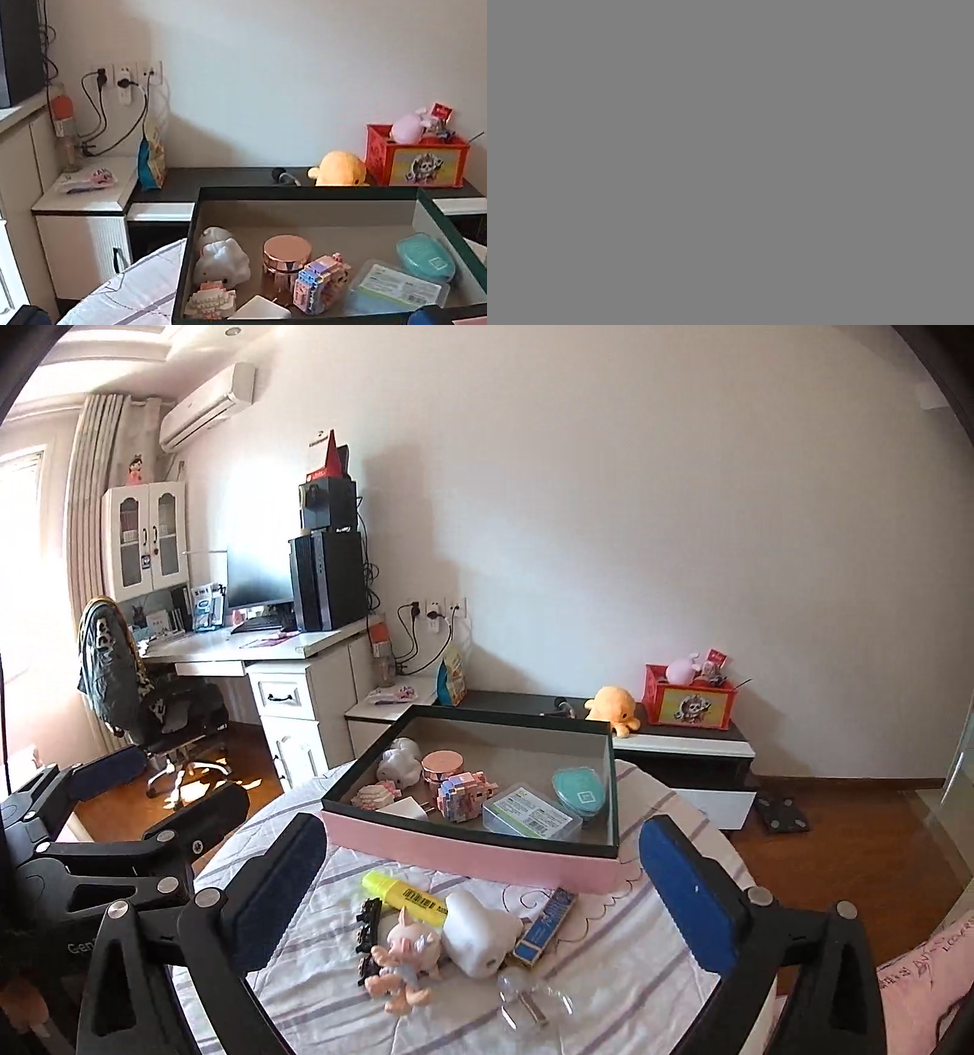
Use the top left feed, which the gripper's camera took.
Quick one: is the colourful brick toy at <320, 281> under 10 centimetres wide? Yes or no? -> Yes.
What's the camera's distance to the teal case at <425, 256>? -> Approximately 39.9 centimetres.
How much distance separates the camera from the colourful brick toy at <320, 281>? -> Approximately 35.7 centimetres.
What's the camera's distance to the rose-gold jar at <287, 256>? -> Approximately 37.8 centimetres.
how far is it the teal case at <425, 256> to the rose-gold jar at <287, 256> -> Approximately 15.1 centimetres.
